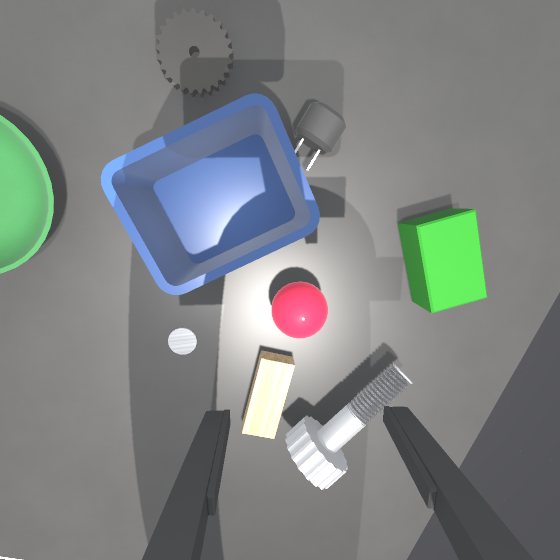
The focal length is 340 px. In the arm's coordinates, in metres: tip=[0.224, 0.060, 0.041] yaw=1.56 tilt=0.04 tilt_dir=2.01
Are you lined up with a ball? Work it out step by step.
Ball: at (299, 310)
Going straight down, the gripper lands at: (282, 316)
Gap right in the image ~ 0.011 m
Gap up in the image ~ 0.005 m
Image right, in the arm's axes = (cos(yaw), sin(yaw)) = (cos(1.56), sin(1.56)) = (0.011, 1.000)
Image up, in the arm's axes = (-sin(yaw), cos(yaw)) = (-1.000, 0.011)
Move = gap right * image right + gap up * image up = 0.011 * (0.011, 1.000) + 0.005 * (-1.000, 0.011) = (-0.005, 0.011) m
New position = tip + move = (0.224, 0.060) + (-0.005, 0.011) = (0.219, 0.071) m
Distance to move = sqrt((-0.005)**2 + 0.011**2) = 0.012 m
Lined up (within 0.02 m)? 0.012 < 0.02, so yes
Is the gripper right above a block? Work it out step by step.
Block: at (268, 394)
Going straight down, the gripper lands at: (282, 316)
Gap right in the image ~ -0.009 m
Gap up in the image ~ -0.069 m
Image right, in the arm's axes = (cos(yaw), sin(yaw)) = (cos(1.56), sin(1.56)) = (0.011, 1.000)
Image up, in the arm's axes = (-sin(yaw), cos(yaw)) = (-1.000, 0.011)
Move = gap right * image right + gap up * image up = -0.009 * (0.011, 1.000) + (-0.069) * (-1.000, 0.011) = (0.069, -0.010) m
New position = tip + move = (0.224, 0.060) + (0.069, -0.010) = (0.293, 0.050) m
Distance to move = sqrt(0.069**2 + (-0.010)**2) = 0.070 m
Lined up (within 0.02 m)? 0.070 >= 0.02, so no
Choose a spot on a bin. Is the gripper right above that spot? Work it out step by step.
Bin: at (212, 195)
Going straight down, the gripper lands at: (282, 316)
Gap right in the image ~ -0.046 m
Gap up in the image ~ 0.078 m
Image right, in the arm's axes = (cos(yaw), sin(yaw)) = (cos(1.56), sin(1.56)) = (0.011, 1.000)
Image up, in the arm's axes = (-sin(yaw), cos(yaw)) = (-1.000, 0.011)
Move = gap right * image right + gap up * image up = -0.046 * (0.011, 1.000) + 0.078 * (-1.000, 0.011) = (-0.079, -0.045) m
New position = tip + move = (0.224, 0.060) + (-0.079, -0.045) = (0.145, 0.015) m
Distance to move = sqrt((-0.079)**2 + (-0.045)**2) = 0.091 m
Lined up (within 0.02 m)? 0.091 >= 0.02, so no
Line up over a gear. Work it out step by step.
Gear: at (189, 41)
Going straight down, the gripper lands at: (282, 316)
Gap right in the image ~ -0.056 m
Gap up in the image ~ 0.169 m
Image right, in the arm's axes = (cos(yaw), sin(yaw)) = (cos(1.56), sin(1.56)) = (0.011, 1.000)
Image up, in the arm's axes = (-sin(yaw), cos(yaw)) = (-1.000, 0.011)
Move = gap right * image right + gap up * image up = -0.056 * (0.011, 1.000) + 0.169 * (-1.000, 0.011) = (-0.170, -0.054) m
New position = tip + move = (0.224, 0.060) + (-0.170, -0.054) = (0.054, 0.006) m
Distance to move = sqrt((-0.170)**2 + (-0.054)**2) = 0.178 m
Lined up already (within 0.02 m)? 0.178 >= 0.02, so no
